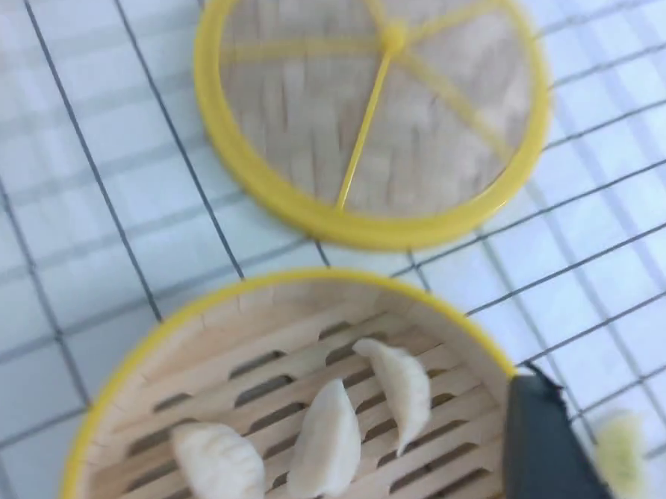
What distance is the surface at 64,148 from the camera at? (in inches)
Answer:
Maybe 15.8 inches.
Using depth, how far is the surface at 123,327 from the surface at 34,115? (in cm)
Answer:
Around 13.7 centimetres, point to point.
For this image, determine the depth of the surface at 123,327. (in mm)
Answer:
Roughly 372 millimetres.
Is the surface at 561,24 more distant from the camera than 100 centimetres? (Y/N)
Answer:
N
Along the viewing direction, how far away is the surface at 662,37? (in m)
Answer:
I'd estimate 0.501 metres.
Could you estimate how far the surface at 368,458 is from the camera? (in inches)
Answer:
It's about 13.1 inches away.
